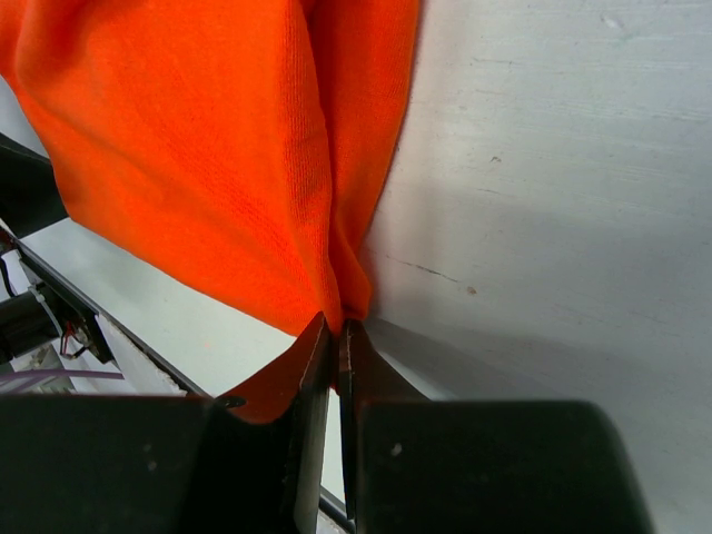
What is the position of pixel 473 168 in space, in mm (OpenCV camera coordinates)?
(26, -24, 98)

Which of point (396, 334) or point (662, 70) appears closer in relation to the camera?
point (662, 70)

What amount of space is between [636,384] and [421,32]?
89 millimetres

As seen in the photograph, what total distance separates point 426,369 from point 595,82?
91mm

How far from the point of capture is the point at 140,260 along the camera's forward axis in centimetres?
26.7

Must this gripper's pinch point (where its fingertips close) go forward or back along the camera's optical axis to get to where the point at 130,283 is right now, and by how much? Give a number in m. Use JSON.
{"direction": "forward", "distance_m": 0.150}

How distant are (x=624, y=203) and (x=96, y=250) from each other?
343 mm

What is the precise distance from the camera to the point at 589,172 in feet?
0.271

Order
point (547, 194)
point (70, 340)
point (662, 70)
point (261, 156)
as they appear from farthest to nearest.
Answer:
point (70, 340)
point (261, 156)
point (547, 194)
point (662, 70)

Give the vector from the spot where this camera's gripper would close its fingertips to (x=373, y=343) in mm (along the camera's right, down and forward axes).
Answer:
(12, 7, 0)

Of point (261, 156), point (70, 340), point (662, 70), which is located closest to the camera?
point (662, 70)

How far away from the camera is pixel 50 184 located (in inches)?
10.06

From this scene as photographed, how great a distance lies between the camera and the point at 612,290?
0.089 meters

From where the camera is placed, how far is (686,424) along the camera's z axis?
9.1cm

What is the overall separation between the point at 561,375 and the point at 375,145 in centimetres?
7.3

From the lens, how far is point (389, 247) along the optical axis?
4.91 inches

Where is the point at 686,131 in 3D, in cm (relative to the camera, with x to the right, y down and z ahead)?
(5.4, -2.3, 7.0)

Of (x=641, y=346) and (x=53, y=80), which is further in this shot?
(x=53, y=80)

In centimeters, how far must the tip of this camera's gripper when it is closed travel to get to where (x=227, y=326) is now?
9.6

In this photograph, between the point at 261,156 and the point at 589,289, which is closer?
the point at 589,289

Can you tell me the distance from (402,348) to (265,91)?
0.282 feet

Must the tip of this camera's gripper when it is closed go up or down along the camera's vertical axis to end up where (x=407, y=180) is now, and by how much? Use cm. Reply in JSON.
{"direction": "up", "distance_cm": 4.0}

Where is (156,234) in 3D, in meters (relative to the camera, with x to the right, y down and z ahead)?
(-0.082, -0.016, 0.177)

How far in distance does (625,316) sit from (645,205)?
0.95 inches

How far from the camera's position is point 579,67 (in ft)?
0.249

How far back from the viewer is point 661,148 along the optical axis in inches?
2.89

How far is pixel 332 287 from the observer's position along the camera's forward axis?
126 millimetres
